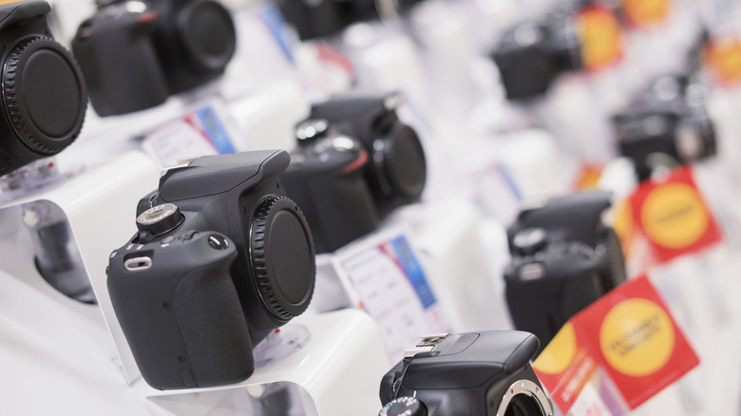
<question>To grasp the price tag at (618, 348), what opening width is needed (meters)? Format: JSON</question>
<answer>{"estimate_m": 0.088}</answer>
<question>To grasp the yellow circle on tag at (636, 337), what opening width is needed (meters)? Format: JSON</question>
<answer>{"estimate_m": 0.046}</answer>
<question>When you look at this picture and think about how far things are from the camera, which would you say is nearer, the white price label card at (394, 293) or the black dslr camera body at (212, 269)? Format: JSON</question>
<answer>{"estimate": "black dslr camera body"}</answer>
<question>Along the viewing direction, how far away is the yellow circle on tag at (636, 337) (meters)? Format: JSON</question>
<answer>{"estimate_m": 0.793}</answer>
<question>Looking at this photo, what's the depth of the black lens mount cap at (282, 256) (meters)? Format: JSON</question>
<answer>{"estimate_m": 0.694}</answer>
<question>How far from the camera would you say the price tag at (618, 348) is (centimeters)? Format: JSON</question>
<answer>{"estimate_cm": 79.0}</answer>
